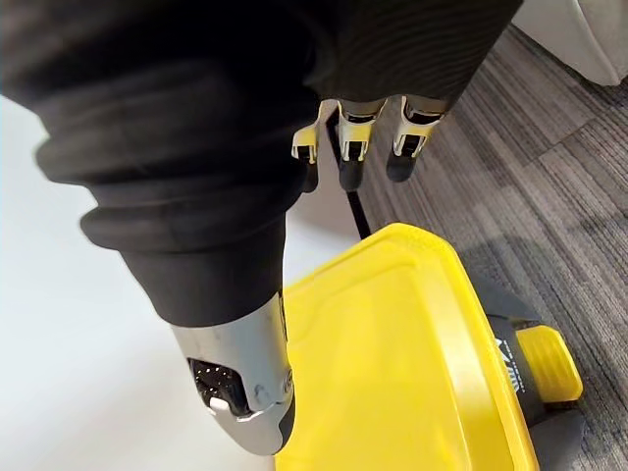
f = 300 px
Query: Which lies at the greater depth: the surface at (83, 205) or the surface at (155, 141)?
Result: surface at (83, 205)
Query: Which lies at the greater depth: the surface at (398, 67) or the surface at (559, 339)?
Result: surface at (559, 339)
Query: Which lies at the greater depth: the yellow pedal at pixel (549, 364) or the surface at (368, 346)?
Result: yellow pedal at pixel (549, 364)
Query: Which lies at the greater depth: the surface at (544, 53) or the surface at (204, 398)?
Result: surface at (544, 53)
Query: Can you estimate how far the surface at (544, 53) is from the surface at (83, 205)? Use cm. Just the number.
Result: 91
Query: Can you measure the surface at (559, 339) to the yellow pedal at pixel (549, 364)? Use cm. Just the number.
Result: 4
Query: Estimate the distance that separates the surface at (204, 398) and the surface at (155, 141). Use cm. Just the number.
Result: 6
